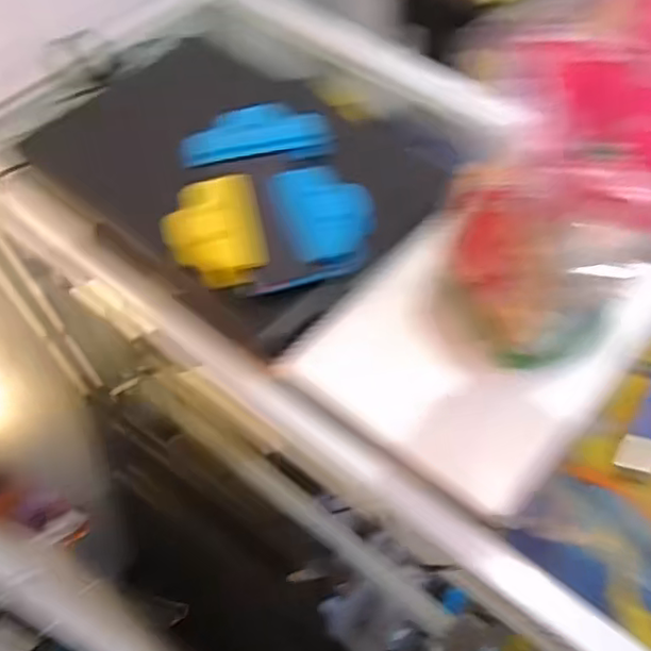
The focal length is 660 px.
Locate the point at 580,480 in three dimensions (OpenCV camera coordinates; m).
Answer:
(0.171, 0.106, 0.419)

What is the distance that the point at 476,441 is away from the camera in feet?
1.412

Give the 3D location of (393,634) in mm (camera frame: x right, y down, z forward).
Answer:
(110, 500, 995)

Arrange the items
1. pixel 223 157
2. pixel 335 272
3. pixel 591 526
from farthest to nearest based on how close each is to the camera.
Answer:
pixel 223 157
pixel 335 272
pixel 591 526

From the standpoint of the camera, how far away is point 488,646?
728mm

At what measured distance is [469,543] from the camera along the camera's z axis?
0.403 meters

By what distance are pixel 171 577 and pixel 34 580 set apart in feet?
2.564

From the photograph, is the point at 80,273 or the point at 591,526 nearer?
the point at 591,526

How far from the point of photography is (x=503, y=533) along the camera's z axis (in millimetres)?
404

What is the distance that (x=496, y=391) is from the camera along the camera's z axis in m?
0.447

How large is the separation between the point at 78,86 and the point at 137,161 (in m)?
0.112

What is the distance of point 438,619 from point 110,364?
616 mm

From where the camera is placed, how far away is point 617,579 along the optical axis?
1.249ft

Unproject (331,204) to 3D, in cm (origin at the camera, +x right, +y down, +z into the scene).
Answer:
(0.8, -8.7, 53.6)

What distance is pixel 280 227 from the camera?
21.05 inches

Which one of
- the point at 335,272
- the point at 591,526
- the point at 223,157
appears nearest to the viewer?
the point at 591,526

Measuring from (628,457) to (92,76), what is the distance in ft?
2.033

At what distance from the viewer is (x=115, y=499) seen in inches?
44.20

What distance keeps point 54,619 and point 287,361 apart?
0.812 feet

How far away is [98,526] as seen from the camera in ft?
3.623

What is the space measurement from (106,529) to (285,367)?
0.782 metres
